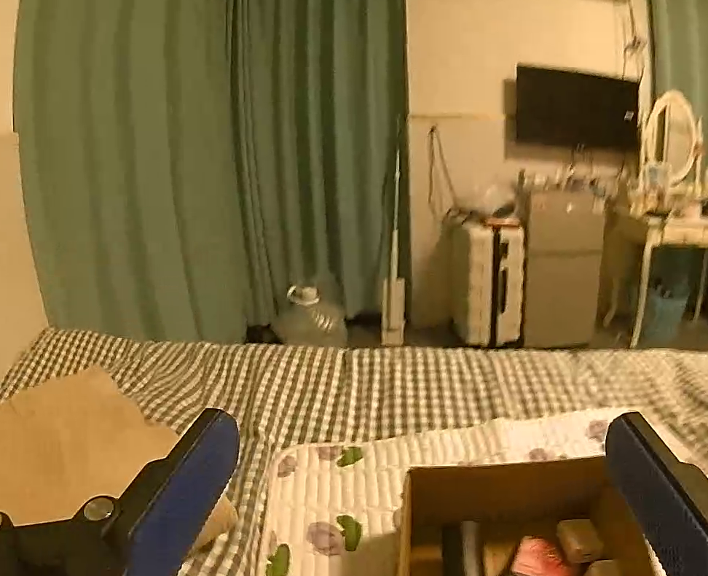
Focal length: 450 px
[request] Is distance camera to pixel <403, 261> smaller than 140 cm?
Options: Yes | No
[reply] No
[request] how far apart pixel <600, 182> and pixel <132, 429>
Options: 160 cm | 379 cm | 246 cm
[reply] 246 cm
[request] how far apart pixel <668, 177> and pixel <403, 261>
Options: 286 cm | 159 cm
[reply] 159 cm
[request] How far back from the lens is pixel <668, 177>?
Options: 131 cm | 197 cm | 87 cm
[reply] 197 cm
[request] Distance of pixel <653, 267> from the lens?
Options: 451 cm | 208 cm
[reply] 208 cm
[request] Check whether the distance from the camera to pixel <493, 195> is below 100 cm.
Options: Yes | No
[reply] No
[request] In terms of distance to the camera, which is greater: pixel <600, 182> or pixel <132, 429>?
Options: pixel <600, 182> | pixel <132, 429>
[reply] pixel <600, 182>
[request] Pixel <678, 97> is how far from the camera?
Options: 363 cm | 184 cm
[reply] 184 cm
